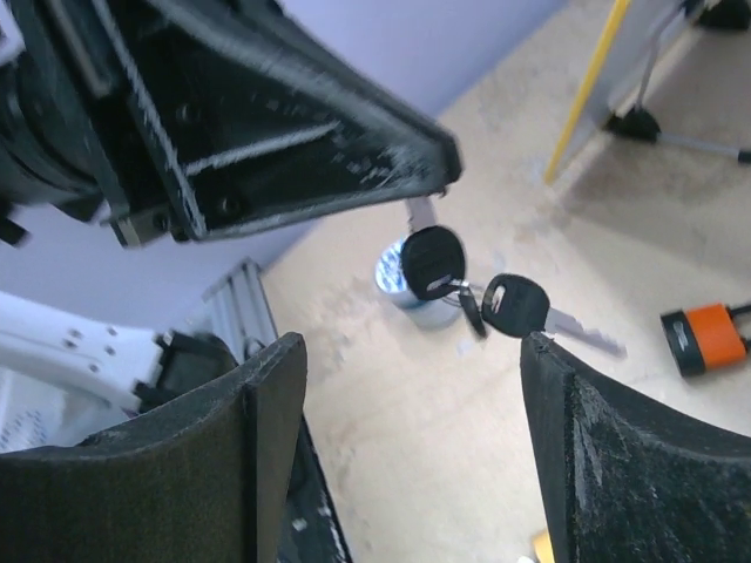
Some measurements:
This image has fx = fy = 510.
<question>Edge to edge, how wide is the key near [432, 255]?</question>
<answer>About 22 millimetres.</answer>
<question>What's the distance to the key near [432, 255] from the camera position?</question>
<answer>About 169 millimetres from the camera.</answer>
<question>Kindly provide the distance between the orange OPEL padlock near [708, 345] and the key near [432, 255].</question>
<answer>About 259 millimetres apart.</answer>
